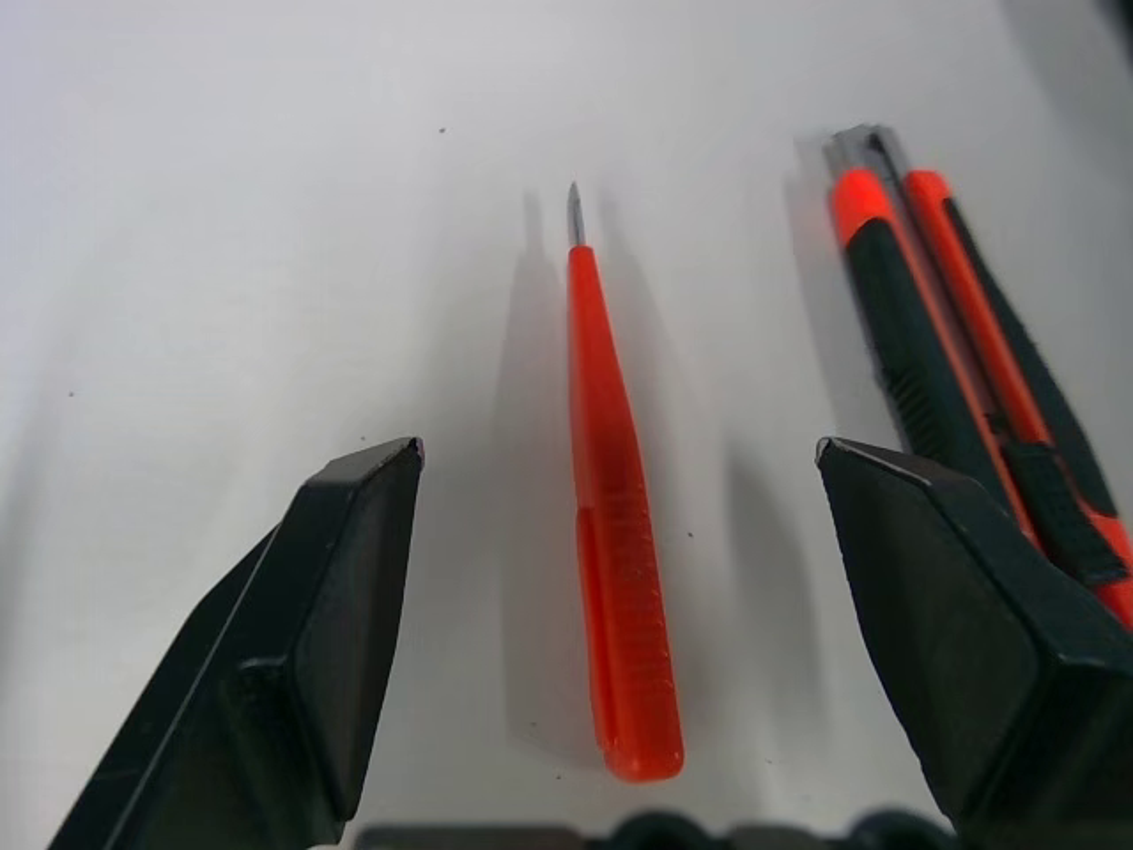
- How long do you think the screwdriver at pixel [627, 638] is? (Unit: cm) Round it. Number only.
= 10
